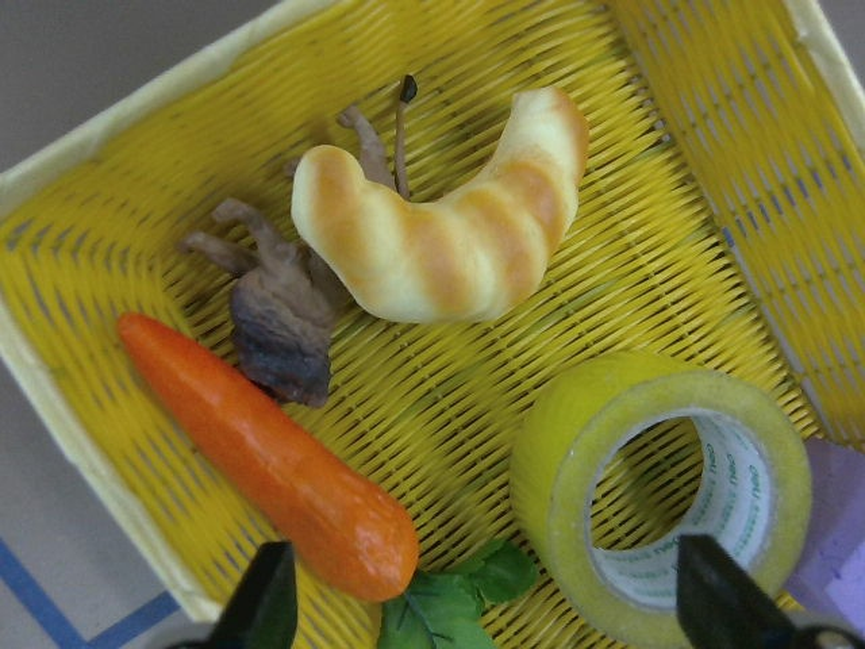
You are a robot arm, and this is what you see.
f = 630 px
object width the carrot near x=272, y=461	3.3 cm
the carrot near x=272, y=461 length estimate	13.6 cm
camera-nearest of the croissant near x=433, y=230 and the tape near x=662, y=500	The croissant
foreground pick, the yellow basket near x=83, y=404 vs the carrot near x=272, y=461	The yellow basket
